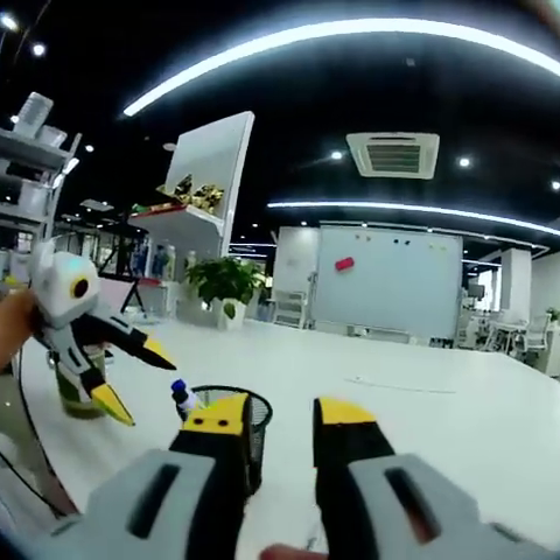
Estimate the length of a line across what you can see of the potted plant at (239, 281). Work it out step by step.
Actual size ≈ 25.7 cm
Endpoints: (207, 302), (257, 270)
Apparent size = √((257 − 207)² + (302 − 270)²) = 59 px
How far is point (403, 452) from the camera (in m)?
0.25
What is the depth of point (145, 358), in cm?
24.7
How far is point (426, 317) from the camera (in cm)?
122.3
